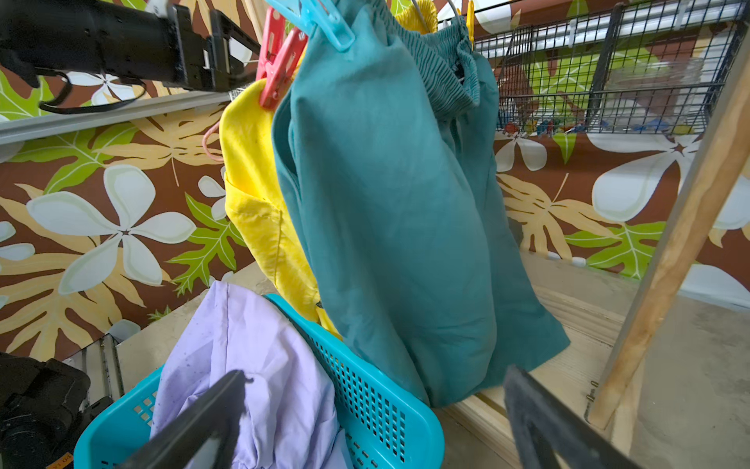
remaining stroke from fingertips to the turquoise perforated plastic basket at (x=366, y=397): 13.7 centimetres
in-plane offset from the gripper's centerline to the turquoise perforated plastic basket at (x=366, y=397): Left: 1.1 centimetres / down: 21.6 centimetres
